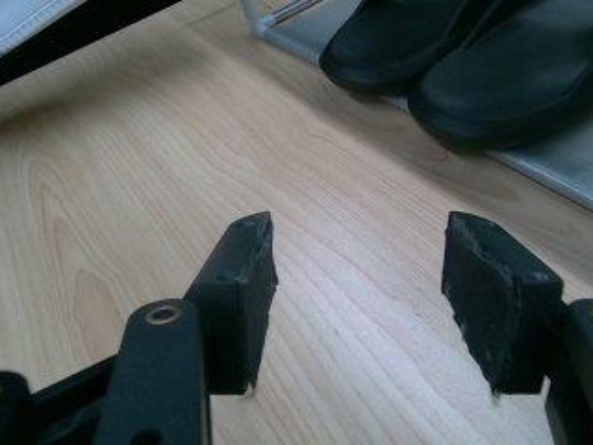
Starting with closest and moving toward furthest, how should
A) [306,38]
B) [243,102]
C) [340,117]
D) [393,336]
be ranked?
[393,336]
[340,117]
[243,102]
[306,38]

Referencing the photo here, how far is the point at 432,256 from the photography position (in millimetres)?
211

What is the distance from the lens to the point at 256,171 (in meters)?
0.283

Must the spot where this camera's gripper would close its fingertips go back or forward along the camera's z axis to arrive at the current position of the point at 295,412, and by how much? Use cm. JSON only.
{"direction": "forward", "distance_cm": 6.8}

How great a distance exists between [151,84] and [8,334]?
0.247 meters

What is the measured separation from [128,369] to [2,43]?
348 millimetres

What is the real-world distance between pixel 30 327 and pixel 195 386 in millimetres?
237

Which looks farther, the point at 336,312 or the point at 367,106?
the point at 367,106

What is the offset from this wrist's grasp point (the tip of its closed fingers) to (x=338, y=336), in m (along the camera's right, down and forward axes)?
(0.003, 0.049, 0.085)

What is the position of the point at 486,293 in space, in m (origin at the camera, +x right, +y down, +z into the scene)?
(0.037, 0.014, 0.077)

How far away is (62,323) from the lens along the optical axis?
240 millimetres

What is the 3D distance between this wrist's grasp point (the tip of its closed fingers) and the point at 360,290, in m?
0.103

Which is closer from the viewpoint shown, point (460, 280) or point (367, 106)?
point (460, 280)

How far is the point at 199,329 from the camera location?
6.7cm

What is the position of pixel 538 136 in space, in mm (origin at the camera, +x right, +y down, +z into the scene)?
(138, -49, 219)

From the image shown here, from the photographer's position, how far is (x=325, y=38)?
365mm

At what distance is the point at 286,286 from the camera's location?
22.1cm

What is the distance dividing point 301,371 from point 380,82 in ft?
0.620

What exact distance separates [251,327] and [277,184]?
199mm

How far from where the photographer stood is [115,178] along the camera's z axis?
313mm

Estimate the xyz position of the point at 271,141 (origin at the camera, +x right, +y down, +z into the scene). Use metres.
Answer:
(-0.018, -0.059, 0.300)

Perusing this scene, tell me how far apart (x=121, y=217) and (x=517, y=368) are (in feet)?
0.878

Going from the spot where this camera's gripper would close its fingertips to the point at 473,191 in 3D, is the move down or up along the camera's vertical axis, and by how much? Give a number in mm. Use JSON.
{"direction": "up", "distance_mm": 25}

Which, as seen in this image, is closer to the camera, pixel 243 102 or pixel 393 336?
pixel 393 336

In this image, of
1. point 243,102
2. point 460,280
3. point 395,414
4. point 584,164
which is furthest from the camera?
point 243,102

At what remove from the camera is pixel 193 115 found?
0.343 meters

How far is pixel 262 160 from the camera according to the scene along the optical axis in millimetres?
289
